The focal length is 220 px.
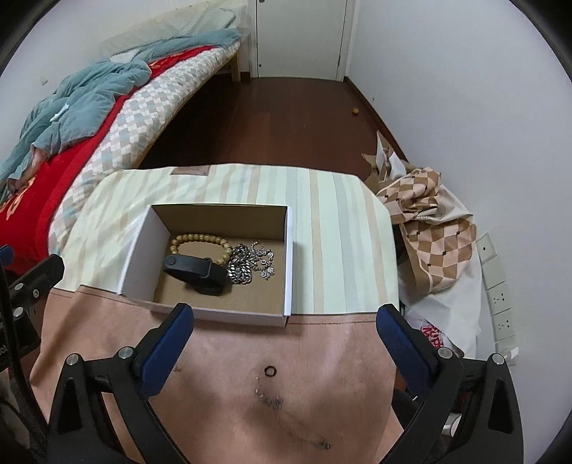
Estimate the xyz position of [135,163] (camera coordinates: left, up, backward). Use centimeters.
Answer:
(40.4, 21.4, -46.7)

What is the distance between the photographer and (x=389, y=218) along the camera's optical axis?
1.007ft

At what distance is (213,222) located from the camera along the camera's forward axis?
0.264 metres

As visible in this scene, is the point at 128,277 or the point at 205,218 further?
the point at 205,218

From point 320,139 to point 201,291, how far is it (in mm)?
1153

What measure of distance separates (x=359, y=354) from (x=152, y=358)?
22.7 cm

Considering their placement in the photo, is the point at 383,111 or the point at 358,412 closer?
the point at 358,412

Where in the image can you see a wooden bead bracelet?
[195, 238]

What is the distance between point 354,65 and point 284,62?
26.04 inches

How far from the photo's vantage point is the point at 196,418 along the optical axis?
0.573 ft

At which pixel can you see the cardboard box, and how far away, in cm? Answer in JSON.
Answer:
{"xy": [138, 246], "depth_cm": 21.1}

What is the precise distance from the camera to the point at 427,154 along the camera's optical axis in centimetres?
80.1

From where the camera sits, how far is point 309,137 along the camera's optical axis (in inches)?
45.69

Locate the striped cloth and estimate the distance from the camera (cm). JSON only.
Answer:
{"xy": [329, 228], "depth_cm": 30.4}

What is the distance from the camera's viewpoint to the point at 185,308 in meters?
0.093

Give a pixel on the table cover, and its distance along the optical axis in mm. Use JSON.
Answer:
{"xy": [222, 378], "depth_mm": 203}

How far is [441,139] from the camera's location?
2.231 feet

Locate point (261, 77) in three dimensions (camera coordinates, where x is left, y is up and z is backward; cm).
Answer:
(23.9, 163.6, -173.1)

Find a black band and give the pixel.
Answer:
(195, 273)

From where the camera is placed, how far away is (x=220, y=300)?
0.250 meters

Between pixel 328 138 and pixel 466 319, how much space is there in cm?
113.0

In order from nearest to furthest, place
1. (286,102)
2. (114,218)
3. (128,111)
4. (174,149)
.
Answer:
(114,218) < (128,111) < (174,149) < (286,102)
